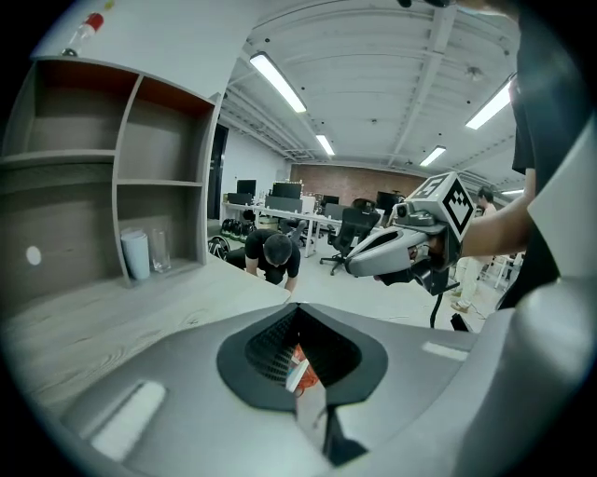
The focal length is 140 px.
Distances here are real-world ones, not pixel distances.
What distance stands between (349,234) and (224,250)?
171.0 centimetres

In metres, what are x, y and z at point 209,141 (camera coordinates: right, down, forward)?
(-0.287, -0.309, 0.363)

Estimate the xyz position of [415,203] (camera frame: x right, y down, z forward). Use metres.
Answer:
(0.165, -0.045, 0.161)

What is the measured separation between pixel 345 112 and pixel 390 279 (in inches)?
129.79

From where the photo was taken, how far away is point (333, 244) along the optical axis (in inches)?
80.44

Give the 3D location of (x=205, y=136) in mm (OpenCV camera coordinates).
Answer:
(-304, -330, 359)

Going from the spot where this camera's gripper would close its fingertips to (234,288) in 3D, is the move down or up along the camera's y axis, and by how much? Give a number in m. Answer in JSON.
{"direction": "down", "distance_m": 0.095}

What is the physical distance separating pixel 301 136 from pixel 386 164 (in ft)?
9.386

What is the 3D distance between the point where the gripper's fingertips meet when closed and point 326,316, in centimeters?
3.2

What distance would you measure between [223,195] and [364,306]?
3776 mm

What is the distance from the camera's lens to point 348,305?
1.392 m

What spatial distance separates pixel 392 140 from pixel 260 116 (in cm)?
314.7

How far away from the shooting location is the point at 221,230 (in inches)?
125.03

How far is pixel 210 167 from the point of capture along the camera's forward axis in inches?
113.75

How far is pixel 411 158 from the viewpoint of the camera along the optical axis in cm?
326.8

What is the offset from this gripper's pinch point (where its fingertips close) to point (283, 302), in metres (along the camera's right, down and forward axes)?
(-0.046, 0.120, 0.233)

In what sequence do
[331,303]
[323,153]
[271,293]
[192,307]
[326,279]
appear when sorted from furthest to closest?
[323,153] → [326,279] → [331,303] → [271,293] → [192,307]

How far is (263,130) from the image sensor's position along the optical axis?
3.300 metres

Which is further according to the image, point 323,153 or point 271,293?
point 323,153

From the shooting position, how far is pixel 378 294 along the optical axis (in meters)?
1.591

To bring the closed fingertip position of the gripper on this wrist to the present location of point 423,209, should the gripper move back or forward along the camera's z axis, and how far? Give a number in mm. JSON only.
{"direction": "forward", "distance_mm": 41}

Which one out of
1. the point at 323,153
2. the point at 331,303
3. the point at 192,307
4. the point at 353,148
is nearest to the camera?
the point at 192,307

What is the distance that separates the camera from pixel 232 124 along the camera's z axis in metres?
2.684

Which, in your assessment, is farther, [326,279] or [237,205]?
[237,205]

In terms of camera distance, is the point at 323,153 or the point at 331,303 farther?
the point at 323,153

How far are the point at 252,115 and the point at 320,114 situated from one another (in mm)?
1606

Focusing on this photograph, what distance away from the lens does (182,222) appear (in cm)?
45.2
